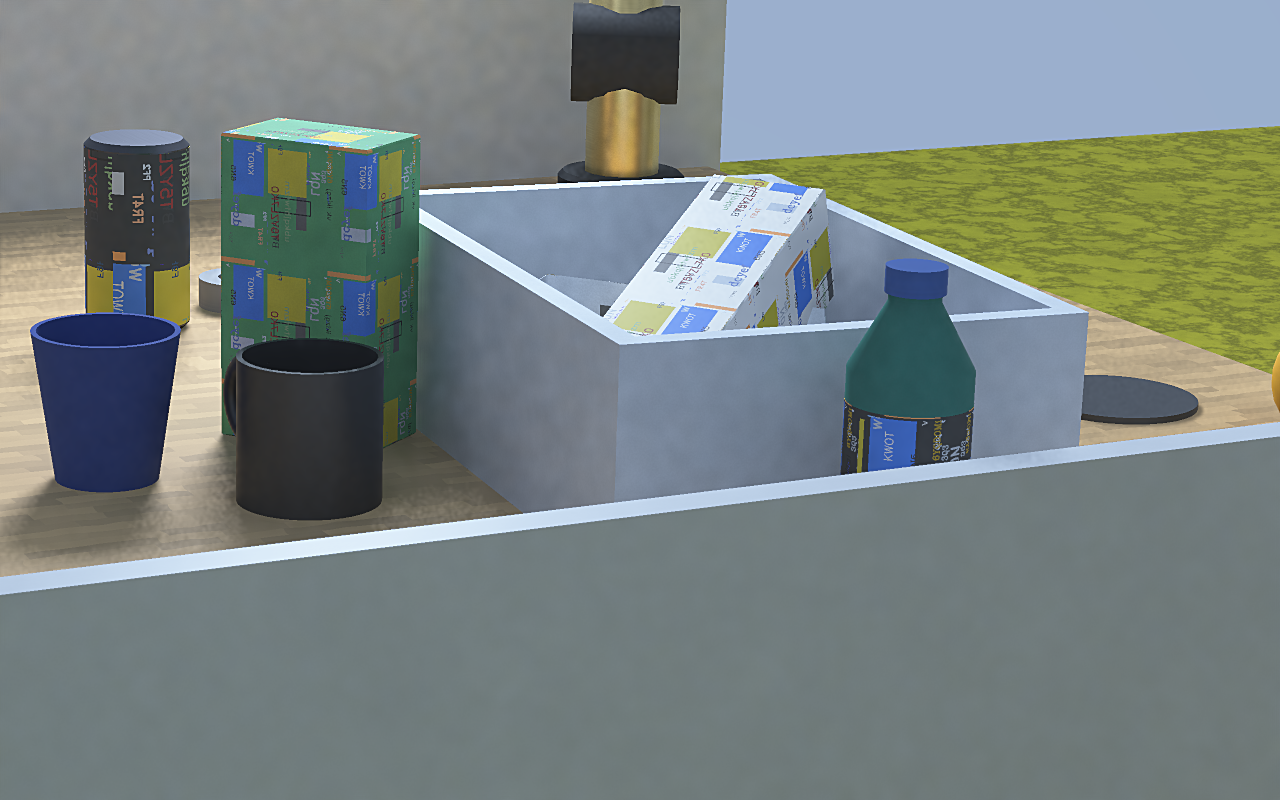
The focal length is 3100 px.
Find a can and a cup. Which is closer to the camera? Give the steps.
Can: pixel (137, 224), depth ≈ 193.6 cm
Cup: pixel (106, 396), depth ≈ 161.0 cm
Comparison: 161.0 < 193.6
Closer: cup
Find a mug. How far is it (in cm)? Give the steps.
Position in the image: (307, 427)
Edge pixels: (232, 429), (382, 429)
Size in the image = 382 − 232 = 150 px
Physical size ≈ 7.7 cm
Depth = focal length × physical size ÷ size in the image = 3100 × 7.7 ÷ 150 = 159.1 cm
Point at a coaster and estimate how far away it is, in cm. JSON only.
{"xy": [1134, 401], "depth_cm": 187.2}
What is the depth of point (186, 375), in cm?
187.0
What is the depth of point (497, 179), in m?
2.50
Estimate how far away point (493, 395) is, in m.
1.65
